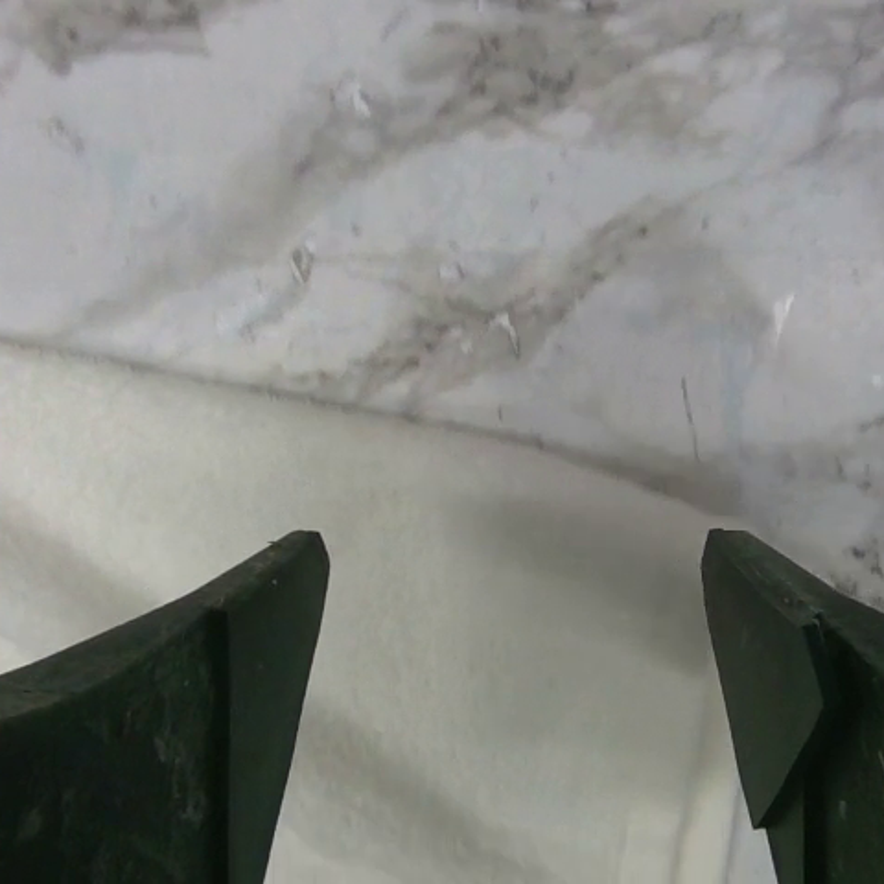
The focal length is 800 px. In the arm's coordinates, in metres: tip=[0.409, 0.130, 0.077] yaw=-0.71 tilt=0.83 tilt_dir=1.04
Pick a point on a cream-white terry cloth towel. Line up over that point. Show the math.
Cream-white terry cloth towel: pixel (17, 488)
Where the gripper would land: (567, 503)
Offset right in the image ≈ -0.165 m
Offset up in the image ≈ 0.002 m
Image right, in the arm's axes = (cos(yaw), sin(yaw)) = (cos(-0.71), sin(-0.71)) = (0.758, -0.652)
Image up, in the arm's axes = (-sin(yaw), cos(yaw)) = (0.652, 0.758)
Move = offset right * image right + offset up * image up = -0.165 * (0.758, -0.652) + 0.002 * (0.652, 0.758) = (-0.124, 0.109) m
Goal = tip + move = (0.409, 0.130) + (-0.124, 0.109) = (0.285, 0.239) m
Length of the move = sqrt((-0.124)^2 + 0.109^2) = 0.165 m
Lined up before the move (within 0.02 m)? 0.165 >= 0.02, so no
